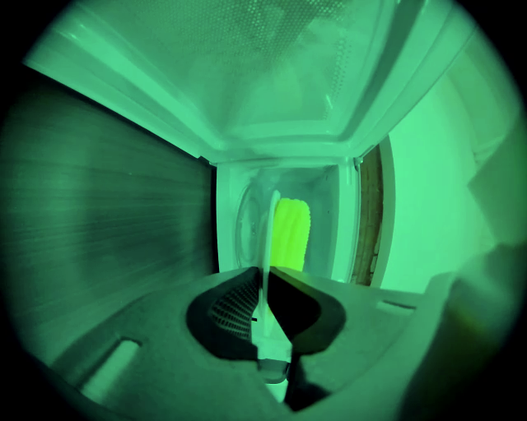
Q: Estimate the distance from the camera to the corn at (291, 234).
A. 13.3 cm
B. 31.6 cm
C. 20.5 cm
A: A. 13.3 cm
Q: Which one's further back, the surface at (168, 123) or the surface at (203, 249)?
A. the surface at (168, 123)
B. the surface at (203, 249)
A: B. the surface at (203, 249)
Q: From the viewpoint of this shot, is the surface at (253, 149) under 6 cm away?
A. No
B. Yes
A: A. No
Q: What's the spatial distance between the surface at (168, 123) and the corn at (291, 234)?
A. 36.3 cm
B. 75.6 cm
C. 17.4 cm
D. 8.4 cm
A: C. 17.4 cm
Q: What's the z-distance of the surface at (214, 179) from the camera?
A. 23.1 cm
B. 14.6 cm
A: A. 23.1 cm
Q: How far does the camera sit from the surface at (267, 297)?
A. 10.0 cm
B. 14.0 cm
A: A. 10.0 cm
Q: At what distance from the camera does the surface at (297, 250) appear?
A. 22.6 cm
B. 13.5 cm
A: B. 13.5 cm
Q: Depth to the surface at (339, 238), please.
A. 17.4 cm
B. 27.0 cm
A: A. 17.4 cm
